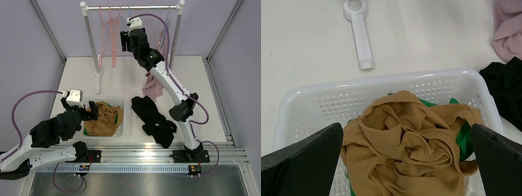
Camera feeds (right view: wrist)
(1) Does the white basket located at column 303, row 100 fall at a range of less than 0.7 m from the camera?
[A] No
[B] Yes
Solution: [B] Yes
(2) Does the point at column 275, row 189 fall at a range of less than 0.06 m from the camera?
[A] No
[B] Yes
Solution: [A] No
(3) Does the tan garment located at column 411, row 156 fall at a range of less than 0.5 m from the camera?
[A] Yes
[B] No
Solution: [A] Yes
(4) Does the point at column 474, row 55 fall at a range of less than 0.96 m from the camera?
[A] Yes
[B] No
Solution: [A] Yes
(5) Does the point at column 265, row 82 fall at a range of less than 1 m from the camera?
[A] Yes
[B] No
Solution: [A] Yes
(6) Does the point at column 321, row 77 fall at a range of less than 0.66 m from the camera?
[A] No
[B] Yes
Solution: [B] Yes
